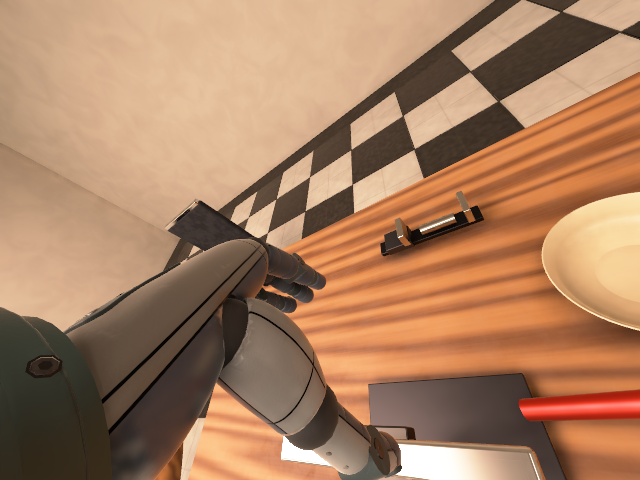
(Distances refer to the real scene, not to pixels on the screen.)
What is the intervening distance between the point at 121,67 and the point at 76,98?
0.97 meters

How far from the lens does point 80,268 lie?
167.50 inches

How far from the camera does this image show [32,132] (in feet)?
12.72

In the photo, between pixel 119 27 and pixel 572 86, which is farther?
pixel 119 27

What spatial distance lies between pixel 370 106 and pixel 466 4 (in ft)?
4.11

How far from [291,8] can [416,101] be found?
1657mm

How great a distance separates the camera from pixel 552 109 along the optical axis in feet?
4.64

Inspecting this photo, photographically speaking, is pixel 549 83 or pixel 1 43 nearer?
pixel 549 83

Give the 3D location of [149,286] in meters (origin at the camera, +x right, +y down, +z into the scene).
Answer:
(-0.049, 0.013, 0.072)

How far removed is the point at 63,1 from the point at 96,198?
321.8 cm

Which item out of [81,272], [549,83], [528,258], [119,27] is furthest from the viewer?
[81,272]

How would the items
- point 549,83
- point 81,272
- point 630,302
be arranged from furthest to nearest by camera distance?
point 81,272
point 549,83
point 630,302

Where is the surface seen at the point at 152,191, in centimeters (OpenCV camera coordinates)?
(-318.6, -92.2, 469.5)

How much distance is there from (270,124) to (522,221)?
3.67 m

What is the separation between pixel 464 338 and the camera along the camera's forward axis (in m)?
0.41

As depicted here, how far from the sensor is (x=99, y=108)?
138.70 inches

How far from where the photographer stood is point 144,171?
4341 mm

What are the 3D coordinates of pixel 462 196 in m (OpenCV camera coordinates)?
(0.276, -0.084, 0.478)

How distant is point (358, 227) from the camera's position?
73.5cm

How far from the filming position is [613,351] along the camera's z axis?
306 millimetres

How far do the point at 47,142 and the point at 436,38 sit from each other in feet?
19.27

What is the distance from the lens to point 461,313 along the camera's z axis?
43.7 cm

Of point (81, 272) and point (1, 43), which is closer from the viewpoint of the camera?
point (1, 43)
